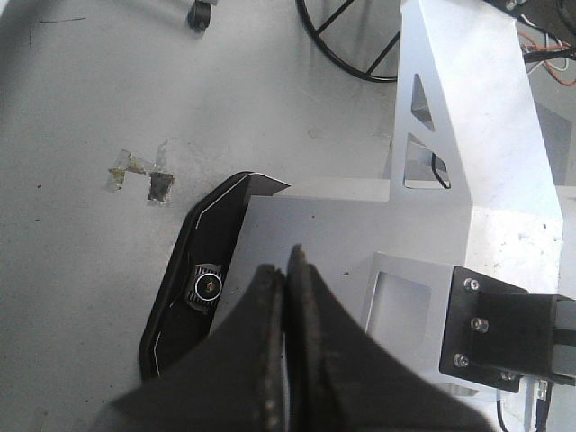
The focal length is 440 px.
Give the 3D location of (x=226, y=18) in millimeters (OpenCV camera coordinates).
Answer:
(-155, -441, 1102)

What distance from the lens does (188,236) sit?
0.873 metres

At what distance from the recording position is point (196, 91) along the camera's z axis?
3.416 feet

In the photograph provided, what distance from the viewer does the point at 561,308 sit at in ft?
0.820

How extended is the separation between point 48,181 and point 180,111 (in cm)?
31.3

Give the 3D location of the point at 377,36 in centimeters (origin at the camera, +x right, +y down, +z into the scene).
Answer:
(25.6, -46.0, 127.9)

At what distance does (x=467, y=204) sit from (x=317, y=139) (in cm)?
72.1

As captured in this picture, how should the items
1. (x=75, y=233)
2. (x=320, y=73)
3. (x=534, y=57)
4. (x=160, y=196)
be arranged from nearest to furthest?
(x=534, y=57) → (x=75, y=233) → (x=160, y=196) → (x=320, y=73)

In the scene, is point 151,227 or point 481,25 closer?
point 481,25

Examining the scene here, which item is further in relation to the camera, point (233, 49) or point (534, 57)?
point (233, 49)

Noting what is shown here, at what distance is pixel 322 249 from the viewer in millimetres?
616

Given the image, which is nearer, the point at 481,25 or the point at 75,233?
the point at 481,25

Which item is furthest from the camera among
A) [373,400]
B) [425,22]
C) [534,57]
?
[534,57]

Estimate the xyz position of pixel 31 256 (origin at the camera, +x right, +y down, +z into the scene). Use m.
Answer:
(-0.499, 0.116, 0.861)

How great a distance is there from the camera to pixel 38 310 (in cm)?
84.9

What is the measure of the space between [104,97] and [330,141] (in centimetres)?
54.9

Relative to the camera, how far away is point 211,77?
1.061 metres

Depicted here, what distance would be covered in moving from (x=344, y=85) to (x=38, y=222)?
80.6cm

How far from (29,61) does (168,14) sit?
0.321 metres

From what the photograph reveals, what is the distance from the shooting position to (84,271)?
0.889m

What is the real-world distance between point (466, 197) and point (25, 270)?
80.9cm

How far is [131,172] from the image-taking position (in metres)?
0.956

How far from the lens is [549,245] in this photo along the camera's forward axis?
470mm
